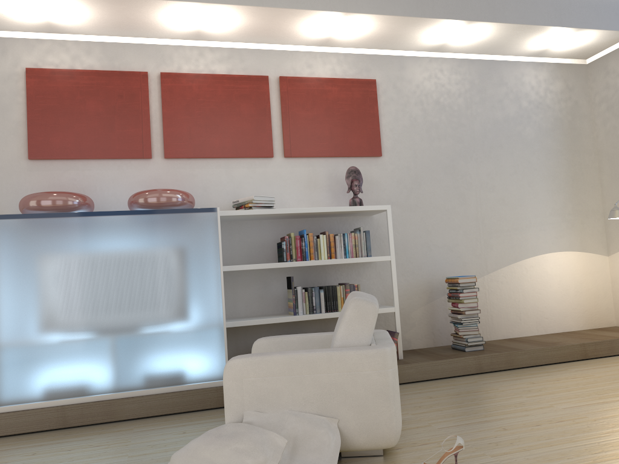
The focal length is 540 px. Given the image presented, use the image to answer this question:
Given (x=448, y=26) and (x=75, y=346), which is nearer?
(x=75, y=346)

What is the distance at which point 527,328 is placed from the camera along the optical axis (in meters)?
5.69

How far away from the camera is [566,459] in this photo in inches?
103

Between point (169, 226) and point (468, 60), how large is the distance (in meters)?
3.73

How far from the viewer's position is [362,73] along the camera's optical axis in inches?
215

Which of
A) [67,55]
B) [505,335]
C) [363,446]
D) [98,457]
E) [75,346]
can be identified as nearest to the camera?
[363,446]

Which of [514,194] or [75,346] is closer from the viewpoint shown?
[75,346]

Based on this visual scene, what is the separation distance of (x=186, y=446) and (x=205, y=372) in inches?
55.4

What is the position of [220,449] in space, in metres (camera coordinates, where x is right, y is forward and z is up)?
(-0.43, 2.58, -1.04)

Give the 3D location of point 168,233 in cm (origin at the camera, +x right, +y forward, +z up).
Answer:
(-109, 415, -1)

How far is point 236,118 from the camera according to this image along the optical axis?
5.03 meters

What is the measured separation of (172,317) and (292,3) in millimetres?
2794

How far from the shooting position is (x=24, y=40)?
464 centimetres

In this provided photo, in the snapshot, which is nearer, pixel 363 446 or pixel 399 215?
pixel 363 446

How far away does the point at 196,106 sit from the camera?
4.94m

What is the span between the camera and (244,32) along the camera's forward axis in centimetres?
494

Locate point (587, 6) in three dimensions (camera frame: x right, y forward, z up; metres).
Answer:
(2.80, 5.40, 2.27)

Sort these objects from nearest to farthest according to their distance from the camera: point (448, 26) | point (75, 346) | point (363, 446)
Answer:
point (363, 446), point (75, 346), point (448, 26)

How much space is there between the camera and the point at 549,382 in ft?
13.8

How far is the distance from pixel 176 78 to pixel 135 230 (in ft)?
5.34

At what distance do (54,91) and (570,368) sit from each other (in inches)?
201

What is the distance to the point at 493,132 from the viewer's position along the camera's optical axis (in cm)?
580

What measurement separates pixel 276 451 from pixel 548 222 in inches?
177
